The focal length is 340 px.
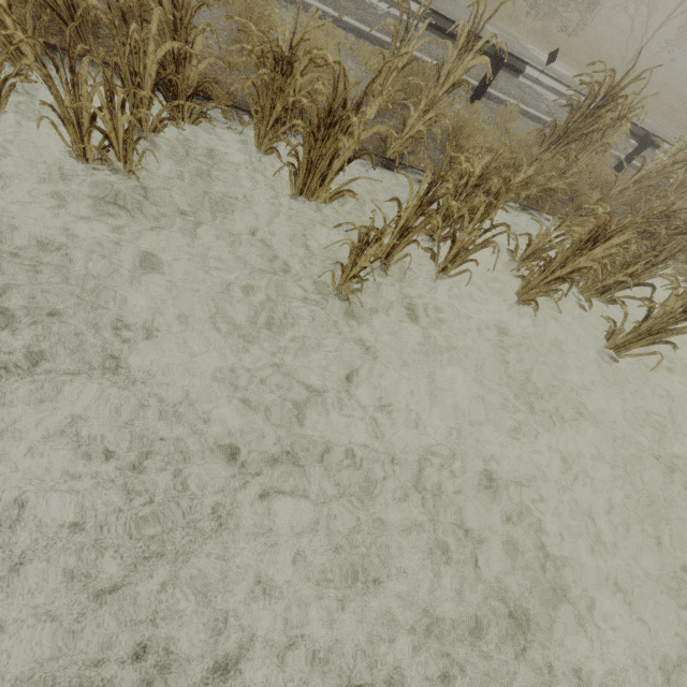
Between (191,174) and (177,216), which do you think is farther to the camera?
(191,174)

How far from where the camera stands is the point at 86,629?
2.03 m

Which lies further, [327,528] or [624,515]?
[624,515]

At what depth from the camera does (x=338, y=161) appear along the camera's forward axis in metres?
3.84

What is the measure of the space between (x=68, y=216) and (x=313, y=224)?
258cm

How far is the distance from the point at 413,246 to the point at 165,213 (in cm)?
332

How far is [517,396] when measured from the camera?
4.46m

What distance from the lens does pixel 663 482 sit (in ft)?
15.5

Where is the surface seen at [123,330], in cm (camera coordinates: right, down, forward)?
(-188, -11, 294)

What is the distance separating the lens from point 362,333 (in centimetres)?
396

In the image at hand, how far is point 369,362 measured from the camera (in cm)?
381

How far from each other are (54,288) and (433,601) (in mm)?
4111

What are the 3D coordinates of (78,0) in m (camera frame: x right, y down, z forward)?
(-2.61, -3.38, 3.38)

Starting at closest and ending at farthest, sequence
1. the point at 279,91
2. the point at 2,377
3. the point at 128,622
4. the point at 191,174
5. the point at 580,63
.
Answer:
the point at 128,622, the point at 2,377, the point at 279,91, the point at 191,174, the point at 580,63

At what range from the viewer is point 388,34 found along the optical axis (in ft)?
23.5

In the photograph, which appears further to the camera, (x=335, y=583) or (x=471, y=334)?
(x=471, y=334)

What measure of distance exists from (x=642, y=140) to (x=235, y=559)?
41.6ft

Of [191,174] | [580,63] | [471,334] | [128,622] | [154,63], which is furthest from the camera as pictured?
[580,63]

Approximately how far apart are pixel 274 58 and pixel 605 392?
243 inches

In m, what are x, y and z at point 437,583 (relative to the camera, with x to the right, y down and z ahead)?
(0.81, 2.06, 2.95)

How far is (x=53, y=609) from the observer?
79.6 inches

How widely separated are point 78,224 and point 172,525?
284 cm

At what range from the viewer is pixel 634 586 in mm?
3717
